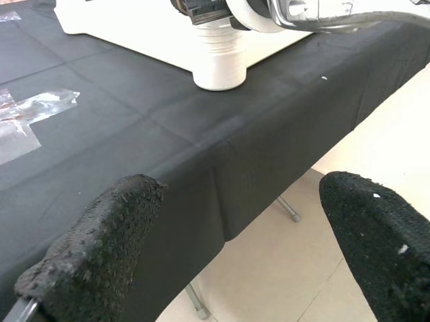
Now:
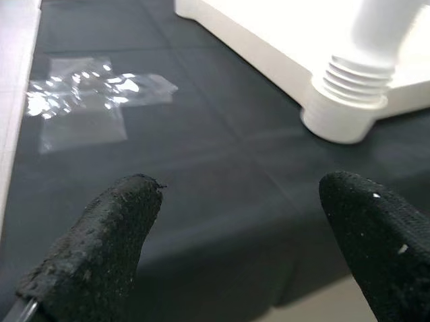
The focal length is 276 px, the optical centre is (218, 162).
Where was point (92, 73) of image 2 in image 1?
out of view
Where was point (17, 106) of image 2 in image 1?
out of view
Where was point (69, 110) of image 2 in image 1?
out of view
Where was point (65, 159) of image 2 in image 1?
out of view
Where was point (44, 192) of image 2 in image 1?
out of view
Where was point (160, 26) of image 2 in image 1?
[52, 48]
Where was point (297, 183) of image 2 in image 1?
[198, 128]
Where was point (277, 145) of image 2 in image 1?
[177, 108]
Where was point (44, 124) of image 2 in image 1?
out of view
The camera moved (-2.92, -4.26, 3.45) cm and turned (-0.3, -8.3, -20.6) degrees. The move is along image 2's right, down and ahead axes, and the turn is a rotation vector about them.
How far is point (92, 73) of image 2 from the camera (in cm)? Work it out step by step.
Same point in image 1: out of view, so can't triangulate
Depth by eye ≈ 29.5 cm
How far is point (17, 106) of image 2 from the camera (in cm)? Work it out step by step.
Same point in image 1: out of view, so can't triangulate
Depth by eye ≈ 23.7 cm
